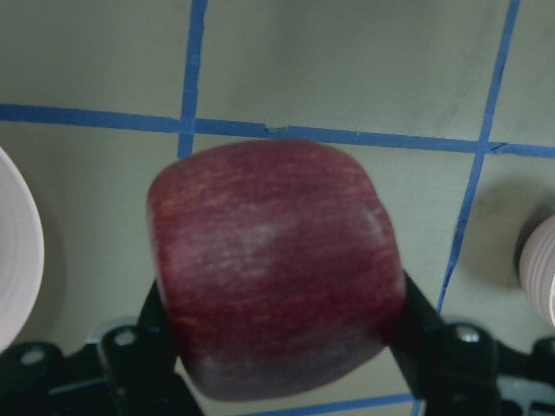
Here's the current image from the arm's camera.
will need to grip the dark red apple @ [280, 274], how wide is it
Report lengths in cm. 6.6 centimetres.
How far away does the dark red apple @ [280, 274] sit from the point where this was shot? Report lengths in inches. 4.6 inches.
